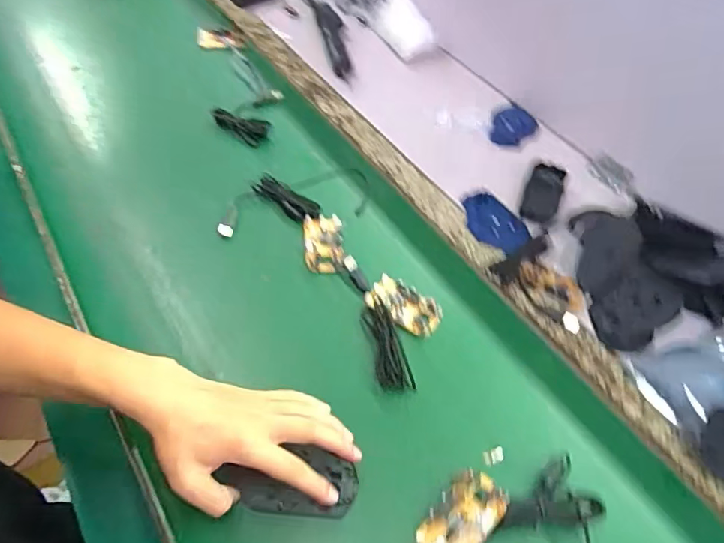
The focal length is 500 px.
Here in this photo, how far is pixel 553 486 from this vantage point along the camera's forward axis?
0.441 m

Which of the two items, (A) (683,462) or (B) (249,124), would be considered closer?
(A) (683,462)

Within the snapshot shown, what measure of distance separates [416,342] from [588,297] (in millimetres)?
211

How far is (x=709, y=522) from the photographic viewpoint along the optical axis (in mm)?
439

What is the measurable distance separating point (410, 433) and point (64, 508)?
1.341 ft

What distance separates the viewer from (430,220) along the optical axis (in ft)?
2.140

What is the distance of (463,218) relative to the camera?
2.149 ft

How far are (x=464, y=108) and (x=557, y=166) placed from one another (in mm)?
181

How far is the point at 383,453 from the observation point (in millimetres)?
474

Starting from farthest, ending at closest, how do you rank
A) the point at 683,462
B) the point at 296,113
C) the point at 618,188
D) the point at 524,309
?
the point at 296,113
the point at 618,188
the point at 524,309
the point at 683,462

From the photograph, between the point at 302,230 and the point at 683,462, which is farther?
the point at 302,230

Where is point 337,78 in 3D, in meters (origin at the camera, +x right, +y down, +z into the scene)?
(-0.041, -0.326, 0.849)

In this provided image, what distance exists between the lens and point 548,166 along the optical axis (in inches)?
27.99

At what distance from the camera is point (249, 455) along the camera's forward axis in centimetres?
39.7

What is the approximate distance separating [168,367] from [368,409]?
7.45 inches

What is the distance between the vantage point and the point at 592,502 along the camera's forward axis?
429 millimetres

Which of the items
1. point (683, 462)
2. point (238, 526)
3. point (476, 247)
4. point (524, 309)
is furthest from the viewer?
point (476, 247)

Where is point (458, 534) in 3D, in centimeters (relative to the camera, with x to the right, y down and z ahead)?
(7.9, 21.4, 40.8)

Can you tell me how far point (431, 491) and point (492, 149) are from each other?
0.508 m

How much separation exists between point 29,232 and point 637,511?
0.727 meters

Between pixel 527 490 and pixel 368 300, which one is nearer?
pixel 527 490

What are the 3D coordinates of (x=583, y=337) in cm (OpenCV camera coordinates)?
(24.4, 7.2, 54.8)

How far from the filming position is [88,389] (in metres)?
0.408
